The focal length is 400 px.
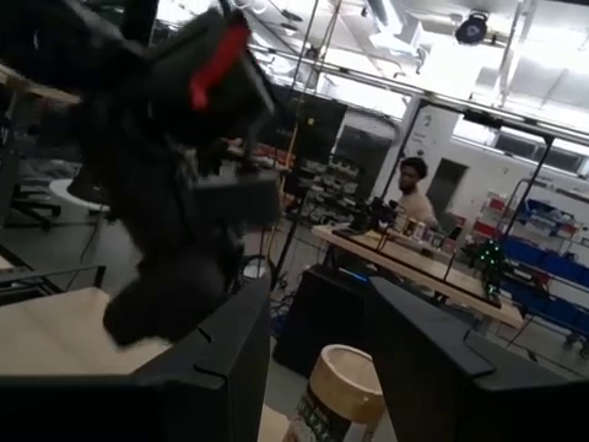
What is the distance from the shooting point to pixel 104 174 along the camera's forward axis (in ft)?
0.815

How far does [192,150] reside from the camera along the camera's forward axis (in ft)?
0.887

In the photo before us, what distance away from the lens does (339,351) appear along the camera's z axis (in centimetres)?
31.0

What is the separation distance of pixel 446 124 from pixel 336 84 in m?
2.614

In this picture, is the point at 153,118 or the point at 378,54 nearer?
the point at 153,118

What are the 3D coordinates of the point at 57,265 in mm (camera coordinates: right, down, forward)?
(-1445, 273, 2358)

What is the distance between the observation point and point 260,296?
3.51 inches

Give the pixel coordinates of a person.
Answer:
[412,184]

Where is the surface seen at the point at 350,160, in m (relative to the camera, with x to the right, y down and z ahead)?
(0.727, -0.795, 5.284)

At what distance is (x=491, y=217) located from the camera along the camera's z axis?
16.503 feet

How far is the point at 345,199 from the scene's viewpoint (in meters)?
2.758

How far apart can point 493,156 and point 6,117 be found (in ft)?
16.324

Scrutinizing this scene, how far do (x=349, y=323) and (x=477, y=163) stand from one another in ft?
12.462

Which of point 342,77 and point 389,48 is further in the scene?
point 342,77

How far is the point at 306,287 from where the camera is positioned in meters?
2.154

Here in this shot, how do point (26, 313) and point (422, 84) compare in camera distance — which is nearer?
point (26, 313)

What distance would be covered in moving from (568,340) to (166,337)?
229.22 inches

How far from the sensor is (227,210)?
270mm
